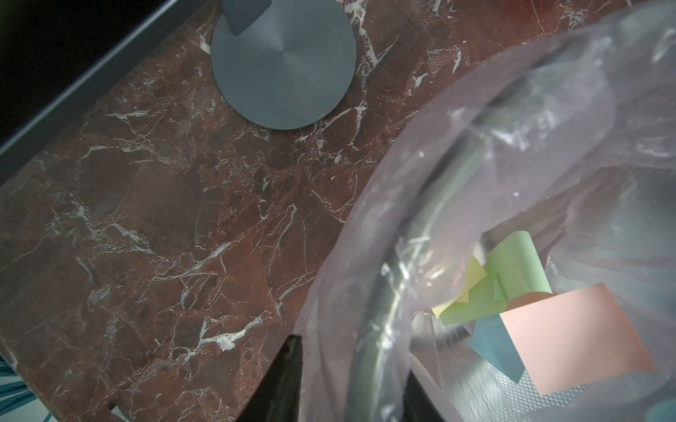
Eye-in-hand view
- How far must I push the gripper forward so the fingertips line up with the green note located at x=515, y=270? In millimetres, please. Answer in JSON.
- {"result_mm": 100}
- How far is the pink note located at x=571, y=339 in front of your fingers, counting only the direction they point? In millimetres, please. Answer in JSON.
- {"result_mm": 49}
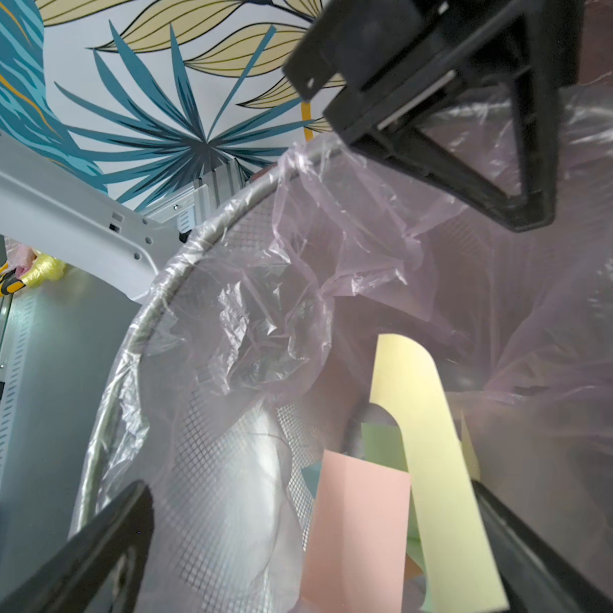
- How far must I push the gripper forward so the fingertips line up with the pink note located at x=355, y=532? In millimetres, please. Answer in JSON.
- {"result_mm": 52}
